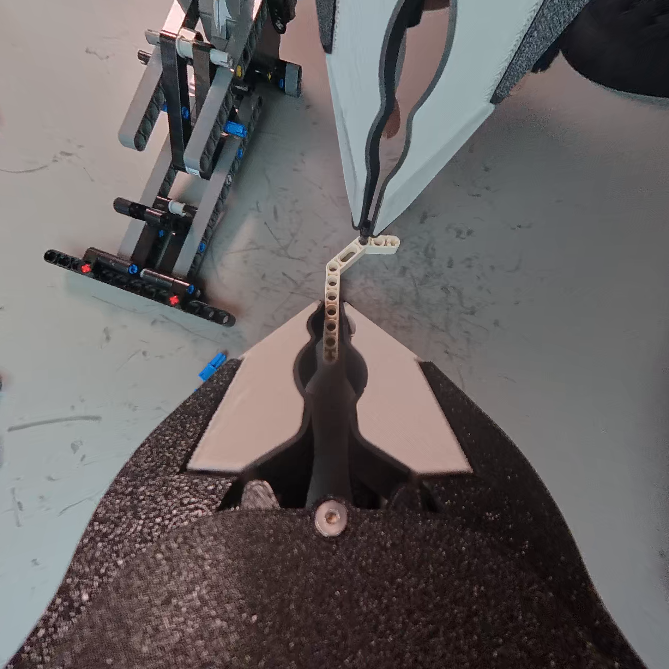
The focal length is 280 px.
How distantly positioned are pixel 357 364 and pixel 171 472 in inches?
2.45

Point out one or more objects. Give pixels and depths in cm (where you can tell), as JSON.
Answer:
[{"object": "partly built model", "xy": [179, 162]}, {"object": "small pin", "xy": [364, 231], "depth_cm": 14.8}, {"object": "loose connector", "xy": [212, 365]}, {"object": "desk", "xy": [546, 290], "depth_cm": 15.7}, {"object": "bent beam", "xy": [335, 290], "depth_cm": 14.9}]

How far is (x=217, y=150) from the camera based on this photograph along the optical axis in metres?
0.156

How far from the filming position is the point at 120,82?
0.185 meters

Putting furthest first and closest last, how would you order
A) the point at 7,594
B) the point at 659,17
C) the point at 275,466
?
the point at 659,17 > the point at 7,594 > the point at 275,466

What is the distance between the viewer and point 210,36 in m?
0.147

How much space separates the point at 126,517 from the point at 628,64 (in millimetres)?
321

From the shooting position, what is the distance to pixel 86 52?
0.622 ft

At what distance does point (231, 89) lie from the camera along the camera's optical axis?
0.133 meters

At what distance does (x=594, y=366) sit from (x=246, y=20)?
9.46 inches

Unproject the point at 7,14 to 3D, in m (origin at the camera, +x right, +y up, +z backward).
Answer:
(-0.222, 0.217, -0.195)

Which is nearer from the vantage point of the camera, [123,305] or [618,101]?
[123,305]

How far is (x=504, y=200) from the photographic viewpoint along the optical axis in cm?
16.9

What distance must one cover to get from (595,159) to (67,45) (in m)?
0.347

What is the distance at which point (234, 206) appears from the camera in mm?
167

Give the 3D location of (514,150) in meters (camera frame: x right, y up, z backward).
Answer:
(0.111, 0.113, -0.176)

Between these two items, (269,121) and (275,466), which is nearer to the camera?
(275,466)

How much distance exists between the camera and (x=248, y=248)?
6.38 inches
